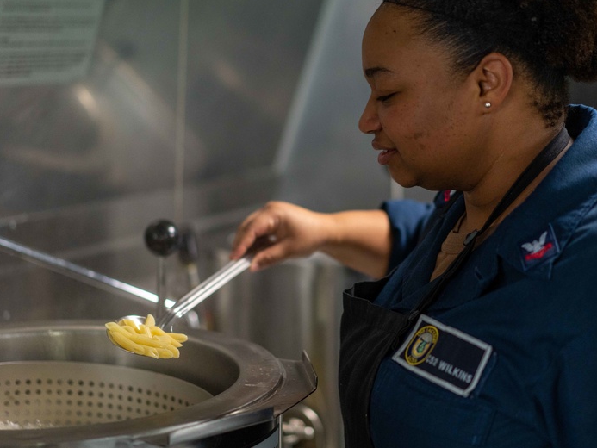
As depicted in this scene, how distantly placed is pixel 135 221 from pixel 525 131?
117 centimetres

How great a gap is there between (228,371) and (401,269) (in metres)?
0.25

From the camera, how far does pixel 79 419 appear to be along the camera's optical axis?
1.16 meters

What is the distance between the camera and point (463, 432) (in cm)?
85

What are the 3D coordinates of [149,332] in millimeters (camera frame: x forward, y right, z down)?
(1062, -173, 126)

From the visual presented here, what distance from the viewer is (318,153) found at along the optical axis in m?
2.46

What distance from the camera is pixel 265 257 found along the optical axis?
1387 mm

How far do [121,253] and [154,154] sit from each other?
0.23 metres

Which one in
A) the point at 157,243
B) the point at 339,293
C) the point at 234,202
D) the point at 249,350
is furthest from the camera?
the point at 234,202

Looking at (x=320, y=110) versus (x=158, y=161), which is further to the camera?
(x=320, y=110)

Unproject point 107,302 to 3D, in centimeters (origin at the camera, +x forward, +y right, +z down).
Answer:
(181, -38, 16)

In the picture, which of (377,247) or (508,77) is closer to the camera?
(508,77)

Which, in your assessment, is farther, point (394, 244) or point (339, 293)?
point (339, 293)

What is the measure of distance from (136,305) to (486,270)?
1.13 m

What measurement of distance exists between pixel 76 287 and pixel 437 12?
1061mm

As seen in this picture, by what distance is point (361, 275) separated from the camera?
180cm

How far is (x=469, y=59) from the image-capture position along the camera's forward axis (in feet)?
2.89

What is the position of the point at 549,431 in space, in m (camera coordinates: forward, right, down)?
(0.81, 0.23, 0.19)

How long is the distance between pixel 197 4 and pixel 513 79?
115 centimetres

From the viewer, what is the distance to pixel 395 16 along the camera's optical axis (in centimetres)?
92

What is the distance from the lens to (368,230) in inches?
55.8

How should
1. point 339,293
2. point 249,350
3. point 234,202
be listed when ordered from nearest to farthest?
point 249,350, point 339,293, point 234,202

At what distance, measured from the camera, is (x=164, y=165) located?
202 cm
